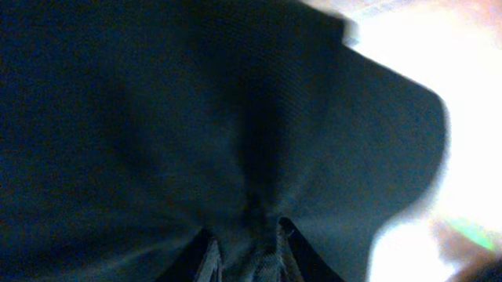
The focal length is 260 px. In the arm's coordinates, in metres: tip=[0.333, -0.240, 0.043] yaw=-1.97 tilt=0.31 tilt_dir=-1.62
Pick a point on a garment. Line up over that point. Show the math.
Garment: at (201, 118)
Where the gripper would land: (220, 164)
Gap right in the picture ≈ -0.009 m
Gap up in the picture ≈ 0.027 m
Picture right, in the arm's axes = (cos(yaw), sin(yaw)) = (cos(-1.97), sin(-1.97)) = (-0.389, -0.921)
Picture up, in the arm's axes = (-sin(yaw), cos(yaw)) = (0.921, -0.389)
Move = gap right × picture right + gap up × picture up = -0.009 × (-0.389, -0.921) + 0.027 × (0.921, -0.389) = (0.028, -0.002) m
New position = tip + move = (0.333, -0.240) + (0.028, -0.002) = (0.361, -0.242) m
Distance to move = √(0.028² + (-0.002)²) = 0.028 m
Lined up before the move (within 0.02 m)? 0.028 ≥ 0.02, so no
